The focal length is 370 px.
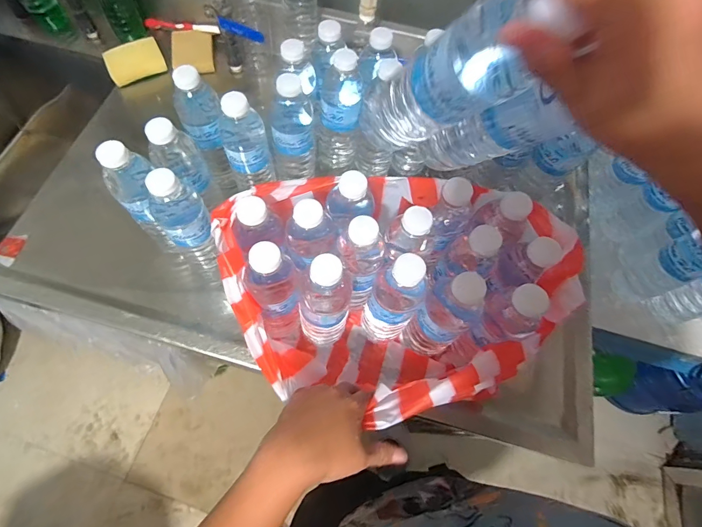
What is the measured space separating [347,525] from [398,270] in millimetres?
247

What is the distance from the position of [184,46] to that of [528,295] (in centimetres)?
75.0

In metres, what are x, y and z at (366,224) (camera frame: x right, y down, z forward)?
(0.016, -0.041, 0.391)

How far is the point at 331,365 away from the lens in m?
0.496

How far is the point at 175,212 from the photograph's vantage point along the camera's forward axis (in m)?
0.442

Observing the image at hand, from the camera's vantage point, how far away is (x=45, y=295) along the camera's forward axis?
0.510 meters

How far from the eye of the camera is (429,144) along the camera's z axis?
0.605 metres

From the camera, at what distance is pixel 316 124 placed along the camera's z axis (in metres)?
0.573

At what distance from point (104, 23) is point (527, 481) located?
1672 millimetres

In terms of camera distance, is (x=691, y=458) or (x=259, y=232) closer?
(x=259, y=232)

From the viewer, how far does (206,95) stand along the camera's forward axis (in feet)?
1.605

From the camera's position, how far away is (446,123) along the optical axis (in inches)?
22.66

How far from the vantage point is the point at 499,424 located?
520 mm

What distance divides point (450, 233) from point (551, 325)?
0.148 meters

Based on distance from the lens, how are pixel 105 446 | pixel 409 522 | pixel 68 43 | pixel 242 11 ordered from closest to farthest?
pixel 409 522
pixel 242 11
pixel 68 43
pixel 105 446

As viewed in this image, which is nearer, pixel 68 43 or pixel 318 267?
pixel 318 267

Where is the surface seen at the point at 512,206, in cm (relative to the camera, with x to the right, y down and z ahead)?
(17.2, -6.1, 40.5)

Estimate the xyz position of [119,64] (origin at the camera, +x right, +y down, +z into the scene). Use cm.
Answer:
(-43.4, -37.2, 67.5)

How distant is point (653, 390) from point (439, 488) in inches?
46.50

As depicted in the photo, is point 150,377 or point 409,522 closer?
point 409,522

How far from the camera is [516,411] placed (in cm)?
52.0

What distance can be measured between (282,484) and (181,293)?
0.348 meters

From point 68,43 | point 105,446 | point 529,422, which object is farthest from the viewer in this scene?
point 105,446
